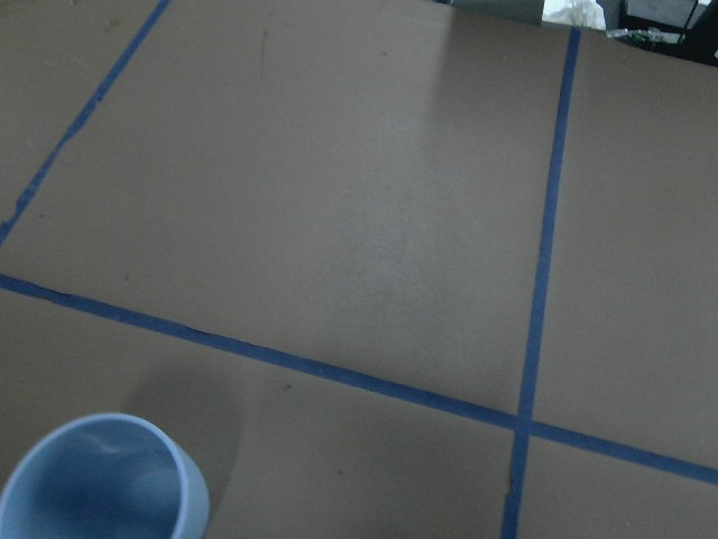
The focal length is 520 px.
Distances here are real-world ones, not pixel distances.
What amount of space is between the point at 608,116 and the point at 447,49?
162 millimetres

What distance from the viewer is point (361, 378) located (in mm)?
352

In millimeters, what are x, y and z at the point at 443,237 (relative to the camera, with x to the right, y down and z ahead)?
(65, -24, 407)

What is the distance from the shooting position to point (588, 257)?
40.6cm

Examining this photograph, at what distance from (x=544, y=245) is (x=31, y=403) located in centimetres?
37.9

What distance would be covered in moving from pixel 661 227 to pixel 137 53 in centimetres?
48.2

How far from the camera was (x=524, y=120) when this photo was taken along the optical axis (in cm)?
46.6

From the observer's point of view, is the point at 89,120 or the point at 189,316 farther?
the point at 89,120

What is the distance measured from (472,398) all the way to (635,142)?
28.5 centimetres

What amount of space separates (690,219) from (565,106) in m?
0.146

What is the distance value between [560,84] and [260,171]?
29.2 centimetres

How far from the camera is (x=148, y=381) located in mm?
343

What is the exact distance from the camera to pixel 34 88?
1.473 feet

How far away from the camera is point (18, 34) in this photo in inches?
18.78

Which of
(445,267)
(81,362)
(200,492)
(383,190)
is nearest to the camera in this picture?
(200,492)

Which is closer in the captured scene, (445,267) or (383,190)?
(445,267)

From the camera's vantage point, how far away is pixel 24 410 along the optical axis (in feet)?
1.080

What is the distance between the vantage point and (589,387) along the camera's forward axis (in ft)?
1.180

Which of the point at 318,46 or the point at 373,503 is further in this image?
the point at 318,46

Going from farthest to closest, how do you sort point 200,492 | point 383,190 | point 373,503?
point 383,190 → point 373,503 → point 200,492

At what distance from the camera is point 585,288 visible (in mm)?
395

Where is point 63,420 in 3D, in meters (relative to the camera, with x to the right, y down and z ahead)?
(-0.188, 0.097, 0.328)

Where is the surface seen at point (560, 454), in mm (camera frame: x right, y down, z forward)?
(130, 122, 338)
